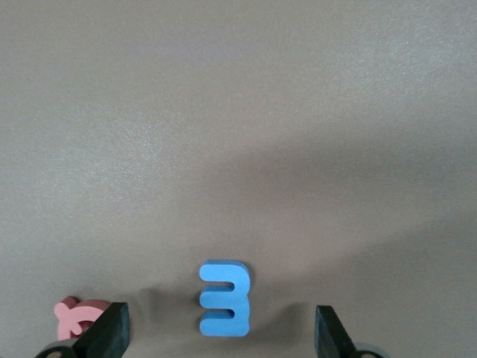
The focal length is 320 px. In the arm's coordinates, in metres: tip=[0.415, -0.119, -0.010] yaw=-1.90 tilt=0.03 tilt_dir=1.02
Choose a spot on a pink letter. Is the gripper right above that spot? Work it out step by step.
Pink letter: pixel (79, 316)
Where the gripper would land: (222, 320)
Error right in the picture ≈ -0.070 m
Error up in the picture ≈ 0.007 m
Picture right, in the arm's axes = (cos(yaw), sin(yaw)) = (cos(-1.90), sin(-1.90)) = (-0.323, -0.946)
Picture up, in the arm's axes = (-sin(yaw), cos(yaw)) = (0.946, -0.323)
Move = error right × picture right + error up × picture up = -0.070 × (-0.323, -0.946) + 0.007 × (0.946, -0.323) = (0.029, 0.064) m
Goal = tip + move = (0.415, -0.119) + (0.029, 0.064) = (0.444, -0.055) m
Distance to move = √(0.029² + 0.064²) = 0.070 m
Lined up (within 0.02 m)? 0.070 ≥ 0.02, so no
